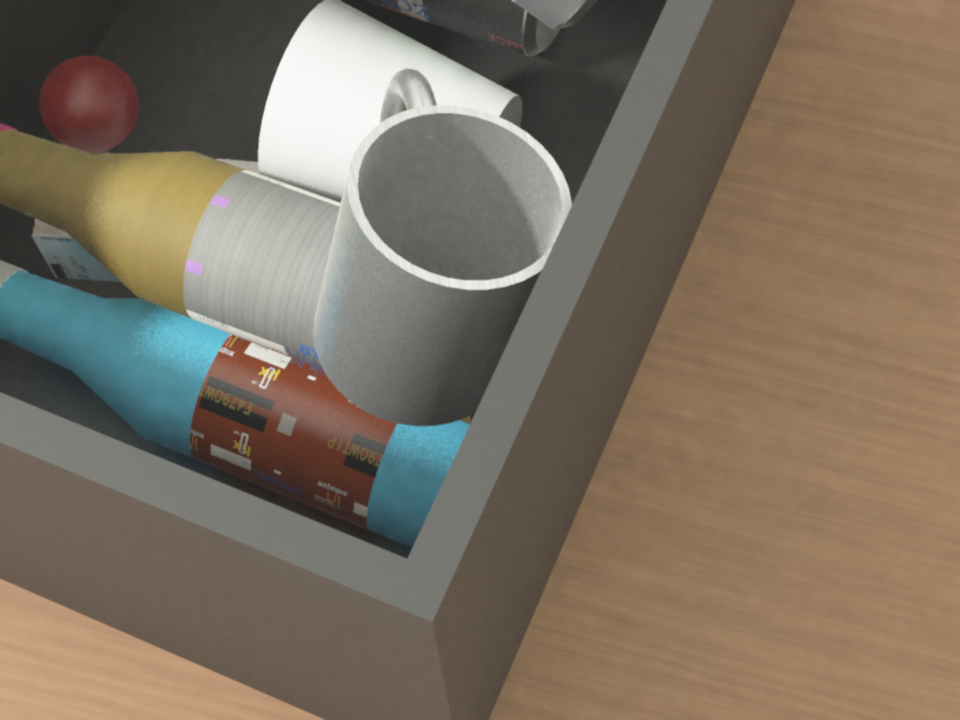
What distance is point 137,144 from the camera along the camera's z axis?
726mm

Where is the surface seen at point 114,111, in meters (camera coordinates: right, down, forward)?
(-0.148, -0.101, 0.660)

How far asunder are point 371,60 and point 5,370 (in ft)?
0.688

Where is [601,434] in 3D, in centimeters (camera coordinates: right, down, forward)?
(4.7, 2.9, 63.2)

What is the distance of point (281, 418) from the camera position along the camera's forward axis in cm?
60.6

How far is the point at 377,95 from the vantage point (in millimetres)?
604

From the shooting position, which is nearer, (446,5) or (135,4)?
(446,5)

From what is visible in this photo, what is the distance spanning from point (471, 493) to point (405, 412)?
0.106m

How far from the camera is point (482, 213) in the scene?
1.755ft

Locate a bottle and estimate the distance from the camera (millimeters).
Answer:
(235,404), 610 millimeters

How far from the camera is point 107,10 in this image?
0.745 m

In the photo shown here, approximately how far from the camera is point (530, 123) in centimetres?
72.5

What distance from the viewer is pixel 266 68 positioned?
0.741 m

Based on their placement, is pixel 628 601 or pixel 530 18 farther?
pixel 530 18

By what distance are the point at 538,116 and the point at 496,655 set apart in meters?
0.267

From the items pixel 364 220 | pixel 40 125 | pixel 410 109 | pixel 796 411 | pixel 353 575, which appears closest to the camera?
pixel 353 575

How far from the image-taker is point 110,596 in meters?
0.575
